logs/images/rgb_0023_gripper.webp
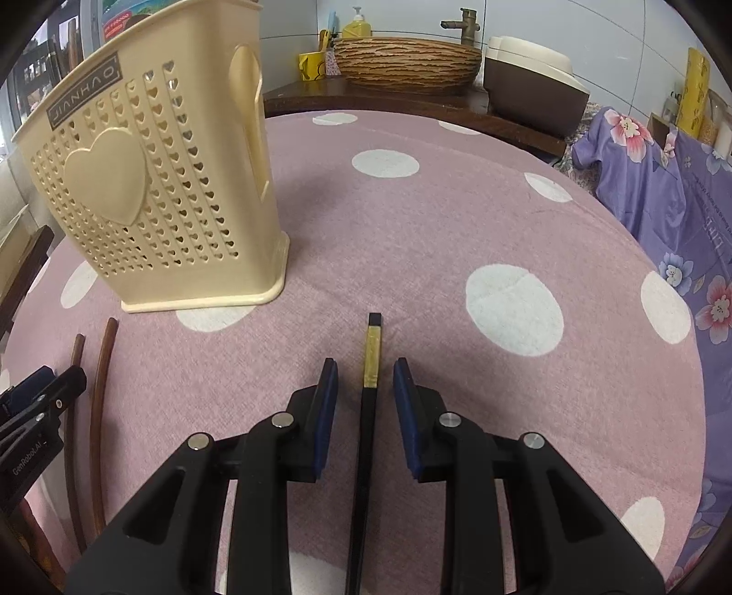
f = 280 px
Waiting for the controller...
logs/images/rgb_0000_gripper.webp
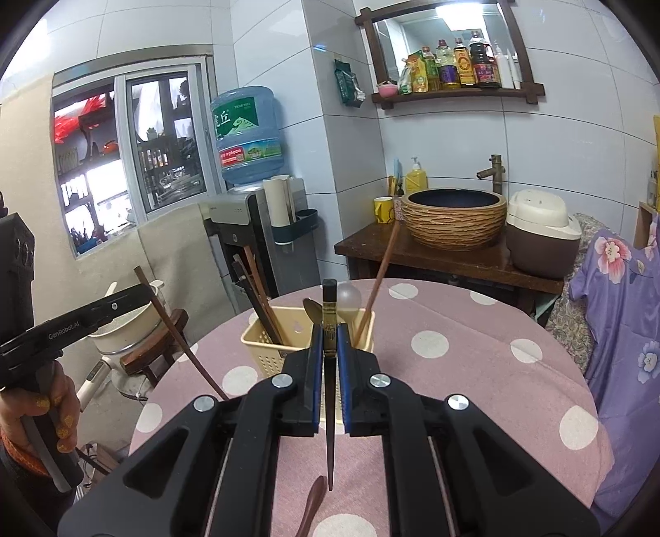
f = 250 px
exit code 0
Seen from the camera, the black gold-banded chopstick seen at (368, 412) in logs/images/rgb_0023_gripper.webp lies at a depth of 12 centimeters.
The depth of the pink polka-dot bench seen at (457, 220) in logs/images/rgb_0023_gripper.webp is 21 centimeters.
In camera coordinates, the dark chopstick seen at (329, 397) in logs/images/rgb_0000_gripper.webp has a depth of 11 centimeters.
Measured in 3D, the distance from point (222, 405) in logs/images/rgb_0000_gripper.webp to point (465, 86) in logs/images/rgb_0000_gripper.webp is 112 centimeters.
